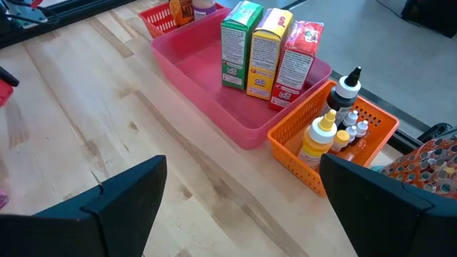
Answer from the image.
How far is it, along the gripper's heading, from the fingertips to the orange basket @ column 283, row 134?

20.5 centimetres

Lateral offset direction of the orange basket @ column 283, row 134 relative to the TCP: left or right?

Right

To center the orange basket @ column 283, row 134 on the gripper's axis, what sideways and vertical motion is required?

6.7 centimetres to the right / 6.7 centimetres down

